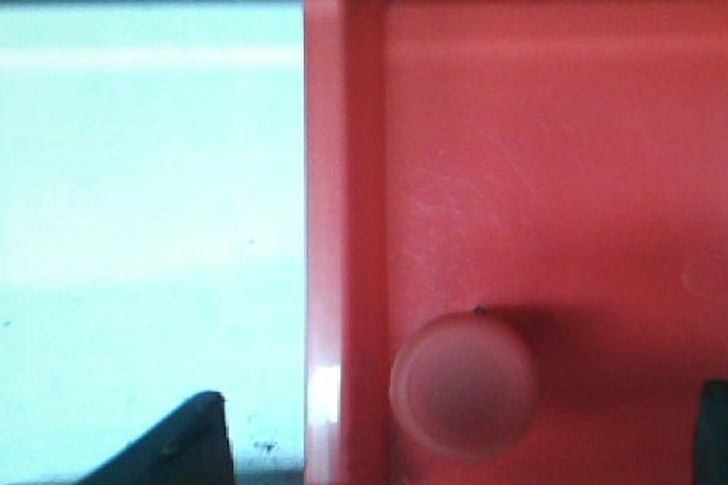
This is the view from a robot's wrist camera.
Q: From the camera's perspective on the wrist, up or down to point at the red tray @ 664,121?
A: Up
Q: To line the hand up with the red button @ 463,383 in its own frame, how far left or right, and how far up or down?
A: 3 mm to the left, 28 mm down
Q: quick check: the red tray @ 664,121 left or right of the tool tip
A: Right
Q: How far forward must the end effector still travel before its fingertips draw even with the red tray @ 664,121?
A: 174 mm
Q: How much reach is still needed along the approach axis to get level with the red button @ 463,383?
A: 65 mm
